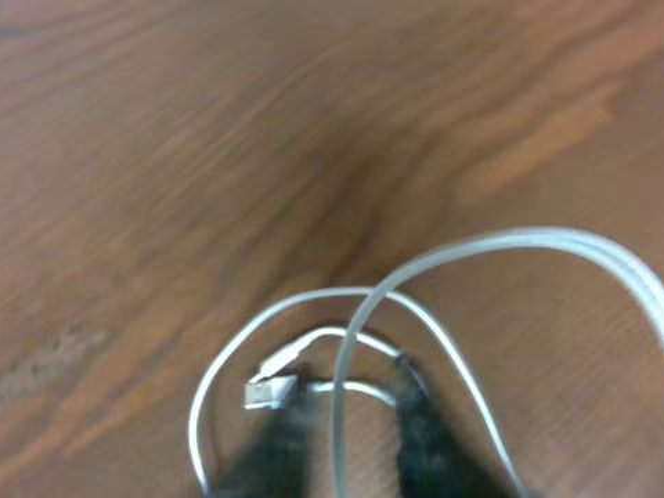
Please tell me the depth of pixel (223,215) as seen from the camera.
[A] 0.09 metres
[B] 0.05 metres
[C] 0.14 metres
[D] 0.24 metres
D
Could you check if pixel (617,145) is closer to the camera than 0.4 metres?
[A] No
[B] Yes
B
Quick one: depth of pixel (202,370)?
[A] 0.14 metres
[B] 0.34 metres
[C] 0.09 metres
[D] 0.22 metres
D
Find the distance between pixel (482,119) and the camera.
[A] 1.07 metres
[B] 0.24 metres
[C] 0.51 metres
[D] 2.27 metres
B
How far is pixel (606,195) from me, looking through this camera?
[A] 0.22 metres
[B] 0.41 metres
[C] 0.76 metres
A
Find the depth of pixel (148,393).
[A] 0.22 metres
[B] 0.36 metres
A
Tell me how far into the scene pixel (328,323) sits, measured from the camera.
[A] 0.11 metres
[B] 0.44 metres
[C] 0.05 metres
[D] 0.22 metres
D
